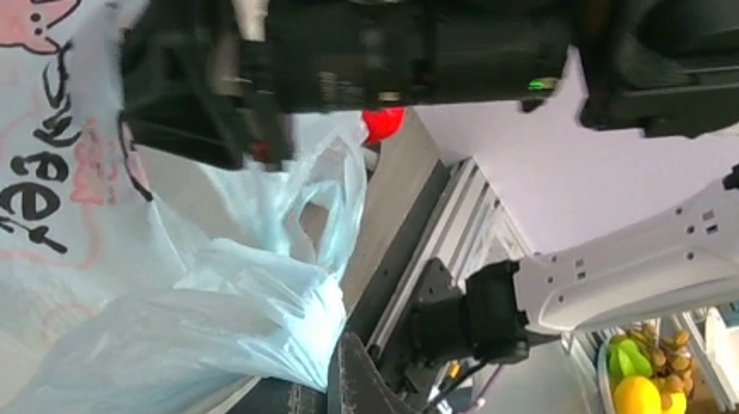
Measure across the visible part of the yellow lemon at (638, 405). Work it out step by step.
True size: about 6.3 cm
Endpoints: (615, 405), (661, 405)
Size in pixels = 661 - 615 = 46 px
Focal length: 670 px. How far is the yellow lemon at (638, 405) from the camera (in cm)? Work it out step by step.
Distance = focal length * true size / size in pixels = 670 * 6.3 / 46 = 91.8 cm
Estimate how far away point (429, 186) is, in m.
0.833
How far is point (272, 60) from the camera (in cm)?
23.5
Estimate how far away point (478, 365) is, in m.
0.681
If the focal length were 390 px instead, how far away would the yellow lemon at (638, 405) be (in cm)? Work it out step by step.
Distance = focal length * true size / size in pixels = 390 * 6.3 / 46 = 53.4 cm
